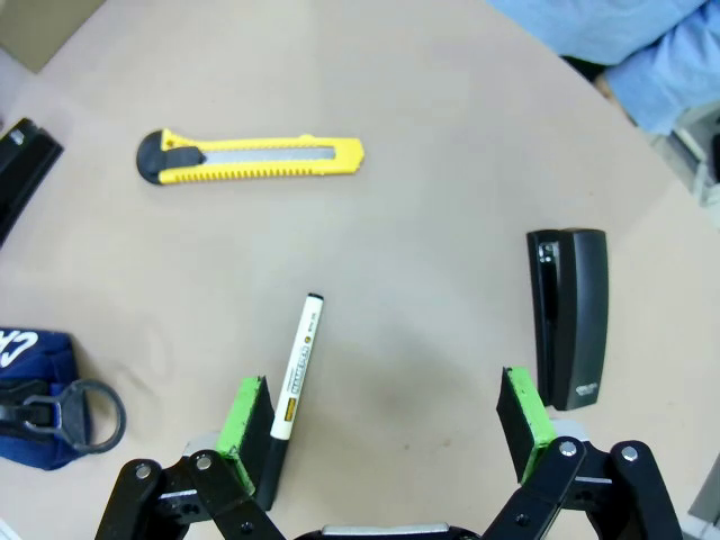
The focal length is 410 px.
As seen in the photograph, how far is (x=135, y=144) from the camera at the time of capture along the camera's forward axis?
239 mm

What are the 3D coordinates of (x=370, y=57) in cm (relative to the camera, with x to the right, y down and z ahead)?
(0.7, -15.7, 26.4)

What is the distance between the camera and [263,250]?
0.796 ft

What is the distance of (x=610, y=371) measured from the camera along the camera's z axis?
0.859 ft

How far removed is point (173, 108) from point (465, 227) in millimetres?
213

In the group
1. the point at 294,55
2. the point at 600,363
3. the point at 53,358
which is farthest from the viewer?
the point at 294,55

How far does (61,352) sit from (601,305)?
12.83 inches

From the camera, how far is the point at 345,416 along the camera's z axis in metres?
0.238

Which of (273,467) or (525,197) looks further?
(525,197)

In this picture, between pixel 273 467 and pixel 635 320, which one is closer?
pixel 273 467

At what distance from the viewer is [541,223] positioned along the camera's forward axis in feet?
0.872

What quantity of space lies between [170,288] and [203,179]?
71 mm

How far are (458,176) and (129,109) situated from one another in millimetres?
234

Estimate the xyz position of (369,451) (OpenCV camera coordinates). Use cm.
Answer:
(0.6, 10.7, 23.7)

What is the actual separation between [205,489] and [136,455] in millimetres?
188

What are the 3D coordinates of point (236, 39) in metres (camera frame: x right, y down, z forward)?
(-0.090, -0.173, 0.254)

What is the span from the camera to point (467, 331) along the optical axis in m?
0.252

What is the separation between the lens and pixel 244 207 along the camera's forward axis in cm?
24.4

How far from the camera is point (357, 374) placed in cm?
24.2

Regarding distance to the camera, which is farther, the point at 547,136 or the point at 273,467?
the point at 547,136

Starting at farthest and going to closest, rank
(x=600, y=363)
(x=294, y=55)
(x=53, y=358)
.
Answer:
1. (x=294, y=55)
2. (x=600, y=363)
3. (x=53, y=358)

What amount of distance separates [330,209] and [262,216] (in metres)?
0.042

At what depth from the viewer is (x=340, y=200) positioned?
251 millimetres
